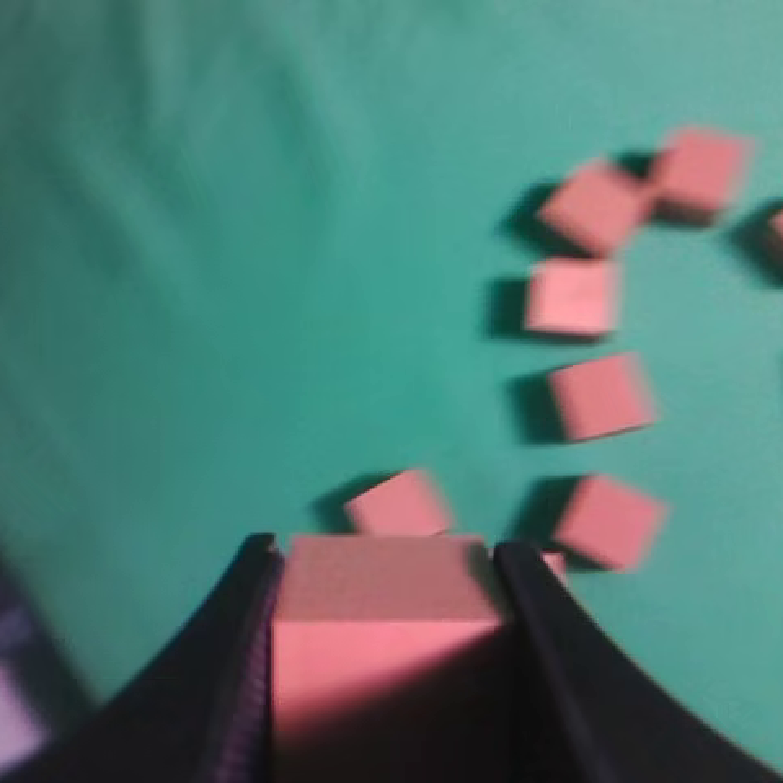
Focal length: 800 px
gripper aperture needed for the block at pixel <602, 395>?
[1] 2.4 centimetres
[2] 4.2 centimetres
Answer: 2
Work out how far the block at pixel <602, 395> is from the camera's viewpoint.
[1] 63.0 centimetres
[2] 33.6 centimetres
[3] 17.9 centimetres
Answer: 2
